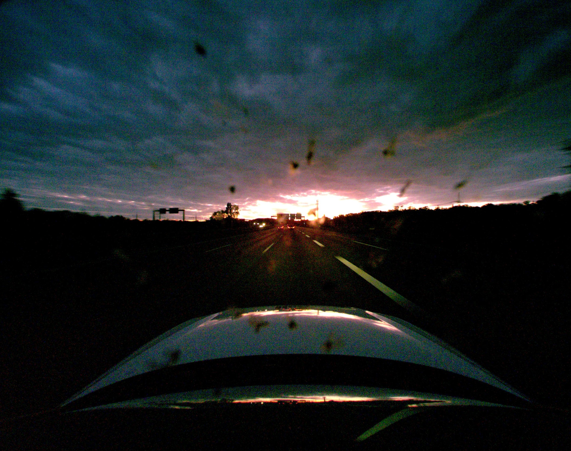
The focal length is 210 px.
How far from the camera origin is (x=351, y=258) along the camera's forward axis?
936 centimetres

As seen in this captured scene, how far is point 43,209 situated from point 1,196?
243 inches

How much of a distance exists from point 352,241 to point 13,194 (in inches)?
2620

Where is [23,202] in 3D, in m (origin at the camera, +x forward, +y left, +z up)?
(44.18, 55.06, 4.55)

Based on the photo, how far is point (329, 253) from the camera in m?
11.0

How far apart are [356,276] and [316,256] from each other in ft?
13.6

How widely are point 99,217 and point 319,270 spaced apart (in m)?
75.2

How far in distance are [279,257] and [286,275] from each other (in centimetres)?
372

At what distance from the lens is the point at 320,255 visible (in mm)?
10443

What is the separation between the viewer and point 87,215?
56.1m

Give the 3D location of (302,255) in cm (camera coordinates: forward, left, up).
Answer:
(1072, -66, -154)

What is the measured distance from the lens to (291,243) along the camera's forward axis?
18.1 metres

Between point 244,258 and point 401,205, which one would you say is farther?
point 401,205

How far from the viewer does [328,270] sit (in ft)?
23.1

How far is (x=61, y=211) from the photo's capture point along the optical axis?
4936 cm

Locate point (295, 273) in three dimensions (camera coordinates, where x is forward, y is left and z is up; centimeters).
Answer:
(667, -18, -151)

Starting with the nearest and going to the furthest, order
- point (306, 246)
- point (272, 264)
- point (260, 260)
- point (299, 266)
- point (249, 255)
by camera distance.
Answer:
1. point (299, 266)
2. point (272, 264)
3. point (260, 260)
4. point (249, 255)
5. point (306, 246)

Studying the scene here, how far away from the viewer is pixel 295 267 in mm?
7584

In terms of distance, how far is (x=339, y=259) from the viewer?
9.21 metres

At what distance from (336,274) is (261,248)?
335 inches

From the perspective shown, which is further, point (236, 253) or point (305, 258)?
point (236, 253)

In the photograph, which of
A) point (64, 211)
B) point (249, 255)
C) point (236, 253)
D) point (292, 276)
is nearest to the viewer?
point (292, 276)

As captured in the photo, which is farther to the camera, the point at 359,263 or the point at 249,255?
the point at 249,255
